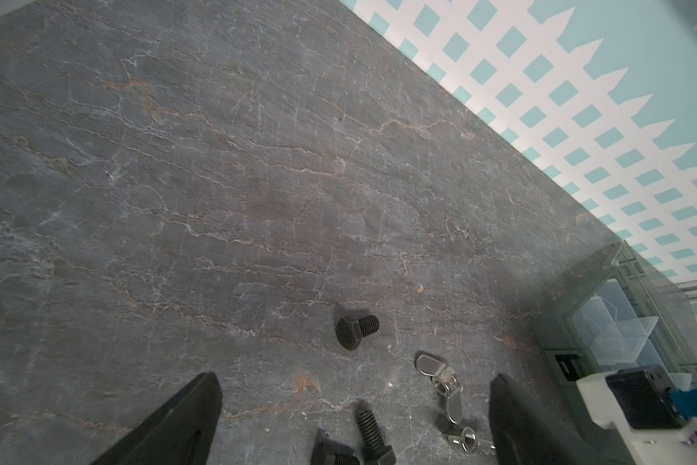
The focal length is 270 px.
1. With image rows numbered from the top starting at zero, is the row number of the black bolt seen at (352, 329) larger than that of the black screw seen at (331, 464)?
No.
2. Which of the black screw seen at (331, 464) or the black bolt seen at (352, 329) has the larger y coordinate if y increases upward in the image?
The black bolt.
